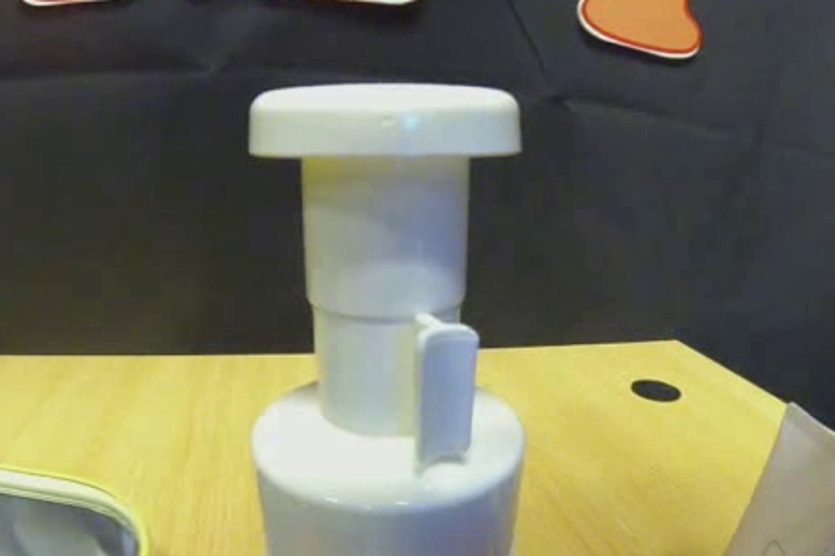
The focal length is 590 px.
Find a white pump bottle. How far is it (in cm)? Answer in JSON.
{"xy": [384, 448], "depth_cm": 8.6}
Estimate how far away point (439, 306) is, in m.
0.08
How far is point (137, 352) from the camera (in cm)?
61.5
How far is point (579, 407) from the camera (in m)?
0.56
